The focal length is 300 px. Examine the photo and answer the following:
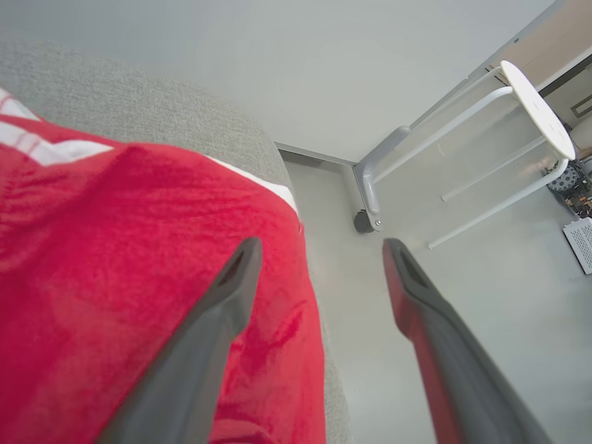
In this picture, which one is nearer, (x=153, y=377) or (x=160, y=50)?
(x=153, y=377)

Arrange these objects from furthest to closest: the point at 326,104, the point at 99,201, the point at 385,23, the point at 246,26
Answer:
the point at 326,104, the point at 385,23, the point at 246,26, the point at 99,201

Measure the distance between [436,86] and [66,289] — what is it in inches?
34.43

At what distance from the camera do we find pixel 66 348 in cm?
11.7

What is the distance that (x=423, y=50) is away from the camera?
2.108 feet

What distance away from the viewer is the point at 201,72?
52.5 cm

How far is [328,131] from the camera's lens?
30.90 inches

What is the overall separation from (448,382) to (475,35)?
0.825 m

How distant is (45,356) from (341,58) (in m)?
0.631

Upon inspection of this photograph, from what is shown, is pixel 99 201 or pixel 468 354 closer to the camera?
pixel 468 354

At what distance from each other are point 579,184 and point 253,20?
10.134ft

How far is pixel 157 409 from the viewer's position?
0.057 metres

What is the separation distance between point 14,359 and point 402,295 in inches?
5.19

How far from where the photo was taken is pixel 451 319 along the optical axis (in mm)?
73

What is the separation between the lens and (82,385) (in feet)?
0.380

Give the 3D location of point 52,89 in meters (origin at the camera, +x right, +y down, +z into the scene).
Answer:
(-0.157, -0.086, 0.197)

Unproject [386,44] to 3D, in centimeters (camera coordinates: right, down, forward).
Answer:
(18.1, -35.7, 59.8)

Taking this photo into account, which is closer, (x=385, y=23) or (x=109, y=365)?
(x=109, y=365)

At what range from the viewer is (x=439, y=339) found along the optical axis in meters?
0.068

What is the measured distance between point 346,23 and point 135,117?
1.495 ft

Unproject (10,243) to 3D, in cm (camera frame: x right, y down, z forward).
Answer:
(-11.0, 0.8, 11.8)

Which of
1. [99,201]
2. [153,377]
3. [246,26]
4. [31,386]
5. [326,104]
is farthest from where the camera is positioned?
[326,104]

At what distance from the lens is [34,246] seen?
0.405ft
